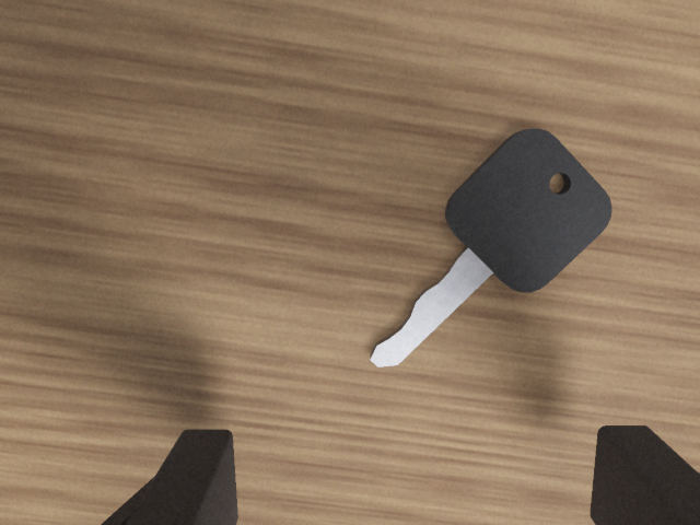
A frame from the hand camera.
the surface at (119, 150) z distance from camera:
3.8in
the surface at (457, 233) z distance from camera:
3.8in
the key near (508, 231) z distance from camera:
3.8in
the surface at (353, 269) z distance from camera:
4.0in
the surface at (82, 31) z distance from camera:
3.6in
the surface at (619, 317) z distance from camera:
4.1in
